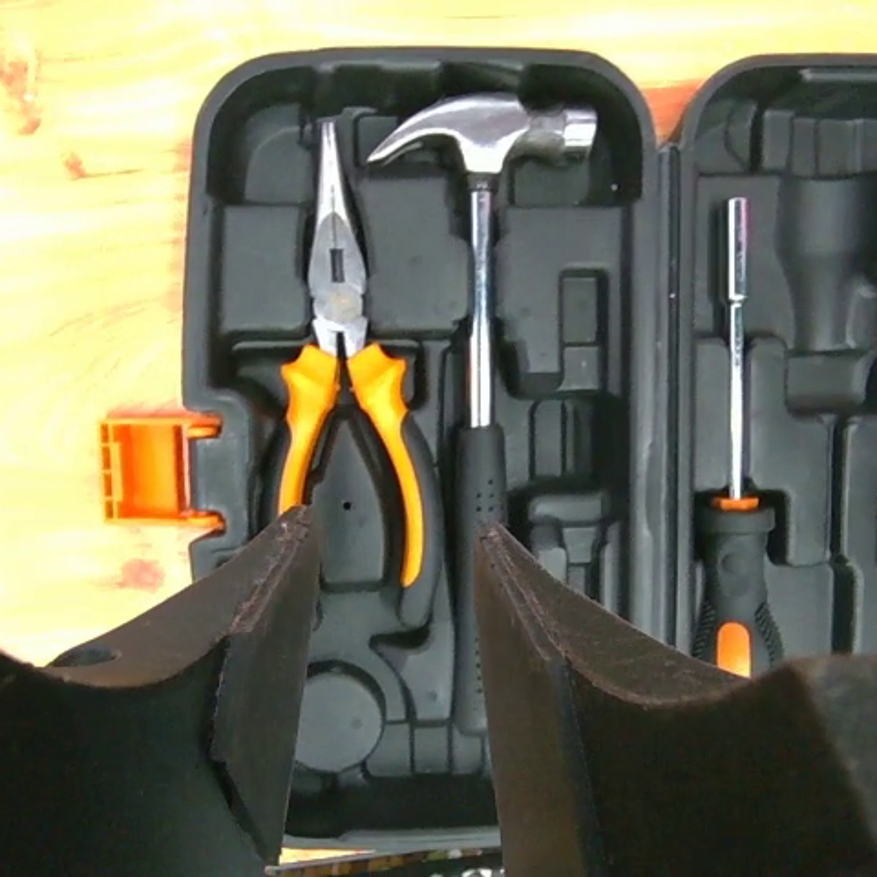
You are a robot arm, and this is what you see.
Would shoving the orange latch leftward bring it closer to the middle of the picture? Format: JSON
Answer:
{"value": "no"}
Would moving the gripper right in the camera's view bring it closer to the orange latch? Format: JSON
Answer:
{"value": "no"}
